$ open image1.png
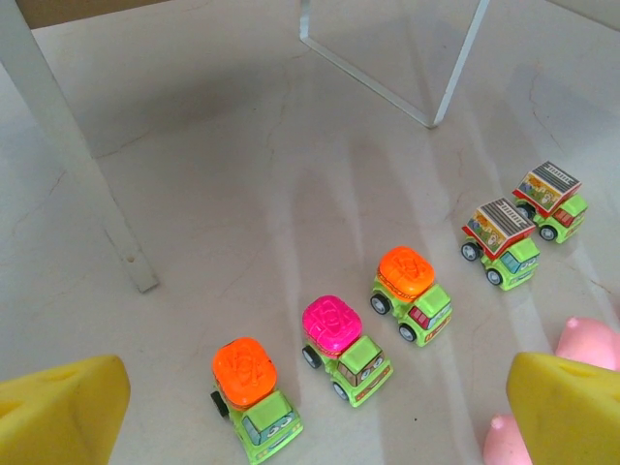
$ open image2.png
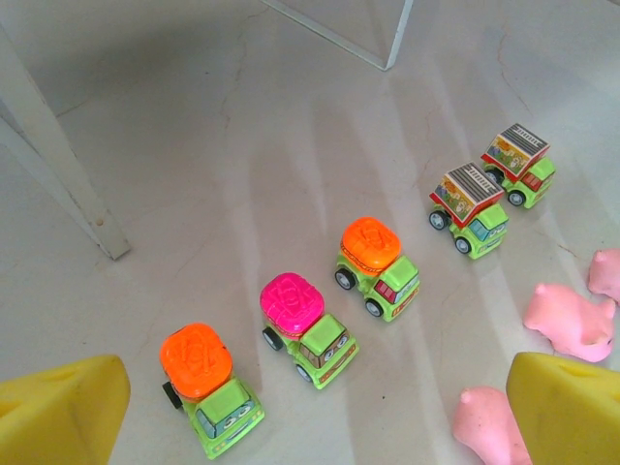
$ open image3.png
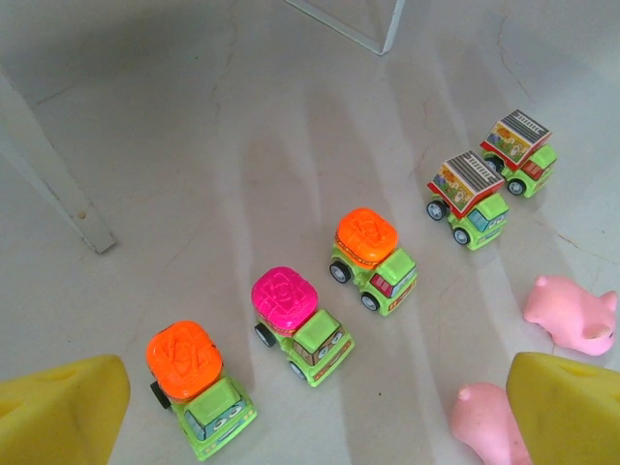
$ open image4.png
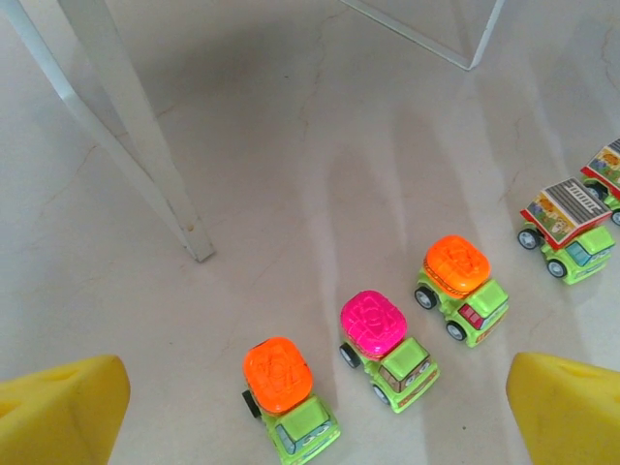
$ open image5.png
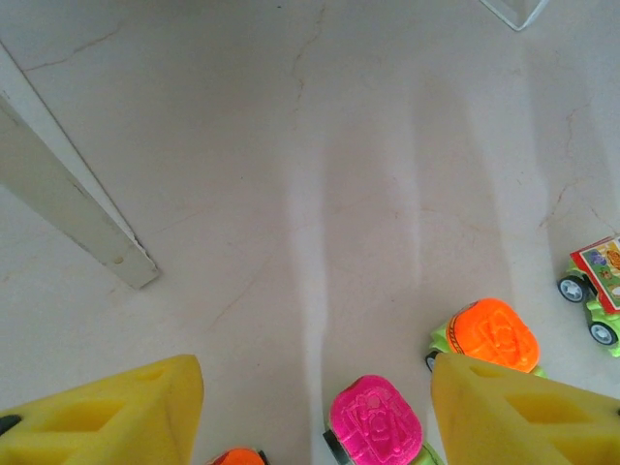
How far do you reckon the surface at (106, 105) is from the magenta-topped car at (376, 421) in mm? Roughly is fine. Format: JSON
{"answer_mm": 192}
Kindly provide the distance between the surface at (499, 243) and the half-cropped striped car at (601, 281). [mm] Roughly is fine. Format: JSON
{"answer_mm": 44}
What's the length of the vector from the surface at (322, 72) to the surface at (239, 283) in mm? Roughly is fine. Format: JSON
{"answer_mm": 132}
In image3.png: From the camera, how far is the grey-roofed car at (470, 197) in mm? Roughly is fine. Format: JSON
{"answer_mm": 215}
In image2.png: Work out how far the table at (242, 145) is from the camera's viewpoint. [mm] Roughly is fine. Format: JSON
{"answer_mm": 279}
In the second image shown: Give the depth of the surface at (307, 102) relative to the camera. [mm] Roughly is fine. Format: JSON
{"answer_mm": 316}
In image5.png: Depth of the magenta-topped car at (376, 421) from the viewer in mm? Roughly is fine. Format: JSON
{"answer_mm": 122}
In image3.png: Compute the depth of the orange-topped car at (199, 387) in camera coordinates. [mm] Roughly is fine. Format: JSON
{"answer_mm": 146}
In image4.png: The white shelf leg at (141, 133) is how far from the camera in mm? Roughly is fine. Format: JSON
{"answer_mm": 145}
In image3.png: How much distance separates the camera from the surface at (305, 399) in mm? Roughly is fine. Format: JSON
{"answer_mm": 178}
